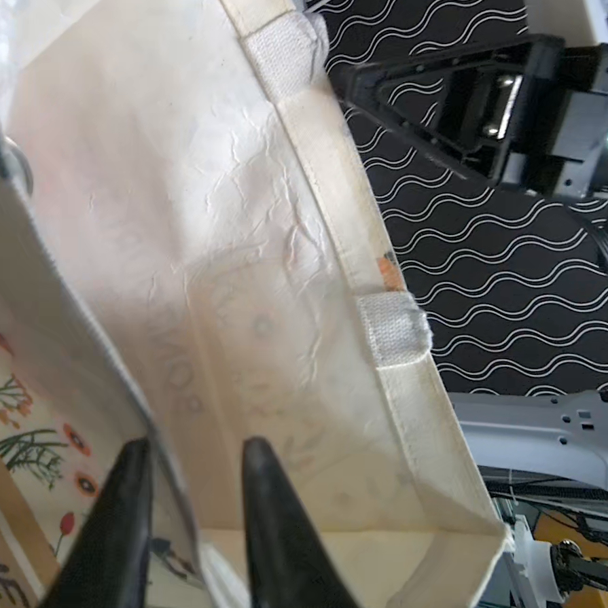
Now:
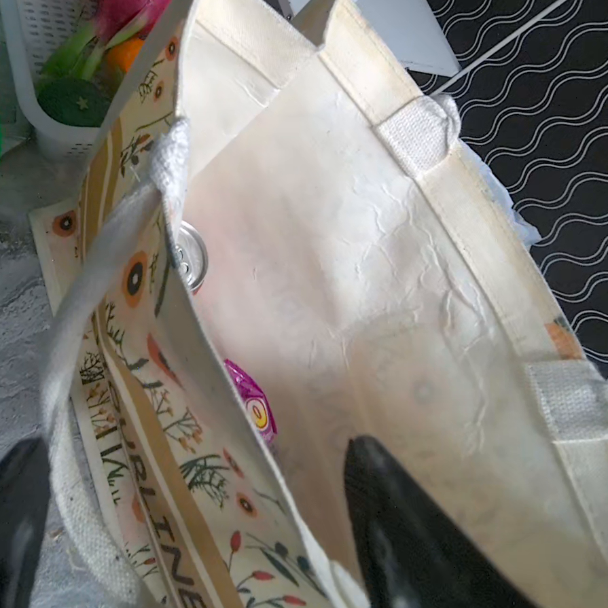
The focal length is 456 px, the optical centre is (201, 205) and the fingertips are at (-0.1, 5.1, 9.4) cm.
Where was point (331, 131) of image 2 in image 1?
[193, 38]
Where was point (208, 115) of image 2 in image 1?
out of view
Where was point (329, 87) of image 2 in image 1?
out of view
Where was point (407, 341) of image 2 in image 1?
[250, 276]
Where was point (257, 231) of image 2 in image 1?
[96, 152]
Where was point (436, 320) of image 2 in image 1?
[280, 255]
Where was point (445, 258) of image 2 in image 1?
[296, 192]
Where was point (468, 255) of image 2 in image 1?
[318, 189]
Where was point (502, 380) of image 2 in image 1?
[336, 312]
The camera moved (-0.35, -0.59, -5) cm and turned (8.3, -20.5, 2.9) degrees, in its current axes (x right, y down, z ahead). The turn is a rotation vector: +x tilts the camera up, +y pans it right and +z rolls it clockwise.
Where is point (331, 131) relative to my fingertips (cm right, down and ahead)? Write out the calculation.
Match in image 1: (193, 38)
Lens distortion: small, but non-square pixels can throw off triangulation
Depth ≈ 27.8 cm
Right of the camera ≈ 7.9 cm
Down from the camera ≈ -4.2 cm
From the fingertips = (right, down, depth) - fingertips = (7.9, -4.2, 27.8) - (-0.1, 5.1, 9.4) = (8.0, -9.3, 18.4) cm
Between the fingers? no
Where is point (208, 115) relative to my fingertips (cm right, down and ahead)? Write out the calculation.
Match in image 1: out of view, so can't triangulate
Depth ≈ 24.9 cm
Right of the camera ≈ 0.4 cm
Down from the camera ≈ -4.6 cm
From the fingertips = (right, down, depth) - fingertips = (0.4, -4.6, 24.9) - (-0.1, 5.1, 9.4) = (0.5, -9.7, 15.5) cm
Between the fingers? no
